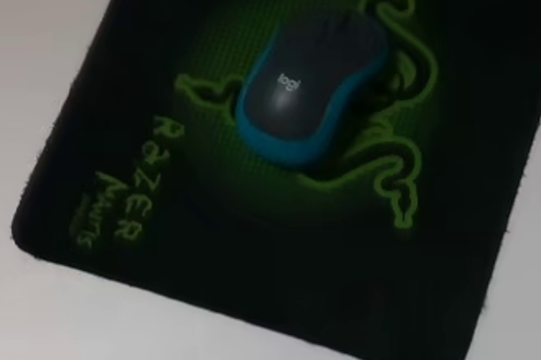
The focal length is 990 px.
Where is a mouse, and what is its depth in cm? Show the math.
Position in the image: (321, 53)
Opposite edges: (260, 153), (354, 11)
Size in the image = sqrt((354 - 260)^2 + (153 - 11)^2) = 170 px
Actual size ≈ 9.1 cm
Distance from the camera = focal length * actual size / size in the image = 990 * 9.1 / 170 = 53.0 cm
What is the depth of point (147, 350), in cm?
50.2
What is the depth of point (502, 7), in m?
0.542
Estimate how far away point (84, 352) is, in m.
0.504
